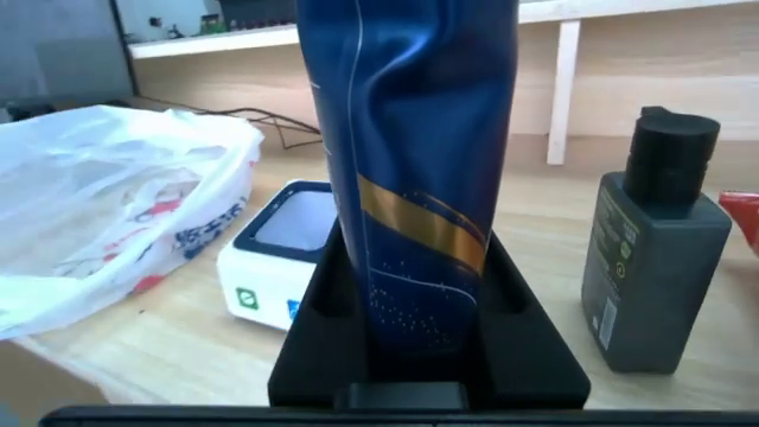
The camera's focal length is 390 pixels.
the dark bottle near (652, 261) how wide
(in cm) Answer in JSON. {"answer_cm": 6.2}
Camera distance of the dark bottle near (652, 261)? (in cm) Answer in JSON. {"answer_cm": 17.8}
